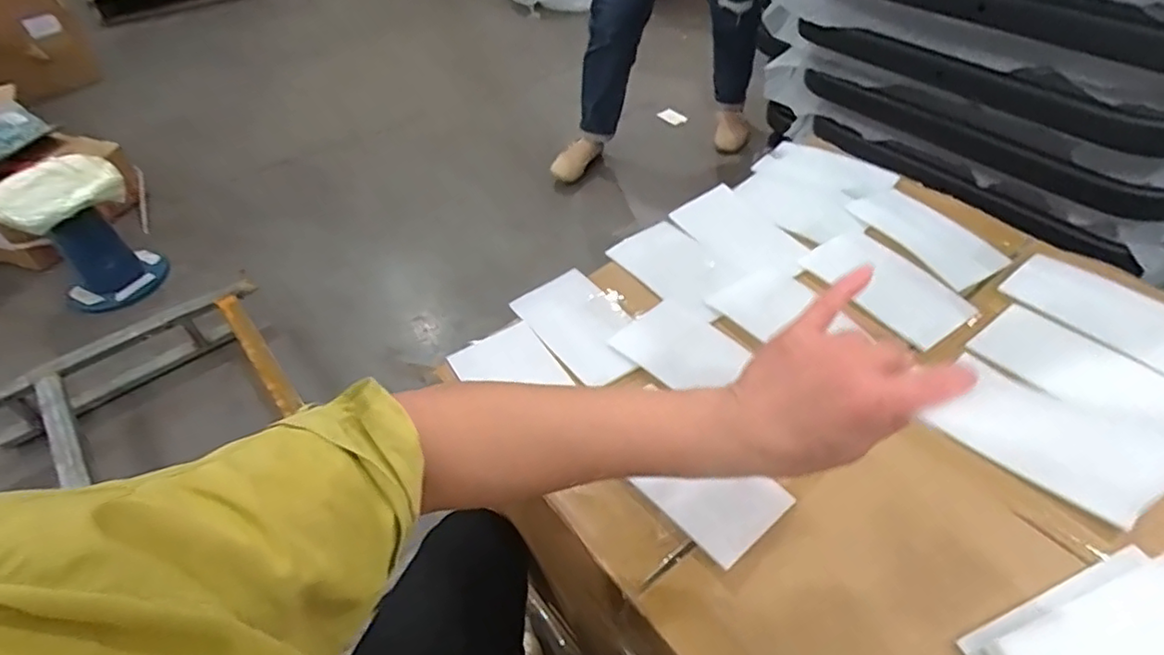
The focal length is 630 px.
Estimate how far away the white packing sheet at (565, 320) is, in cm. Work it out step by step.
Endpoints: (542, 284), (628, 373)
Physical size ≈ 11.2 cm
Size in pixels = √((628 − 542)² + (373 − 284)²) = 124 px
Distance = focal length × physical size / size in pixels = 630 × 11.2 / 124 = 56.9 cm
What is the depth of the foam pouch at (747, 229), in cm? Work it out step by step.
Endpoints: (694, 199), (793, 275)
Physical size ≈ 12.9 cm
Size in pixels = √((793 − 694)² + (275 − 199)²) = 125 px
Distance = focal length × physical size / size in pixels = 630 × 12.9 / 125 = 65.0 cm
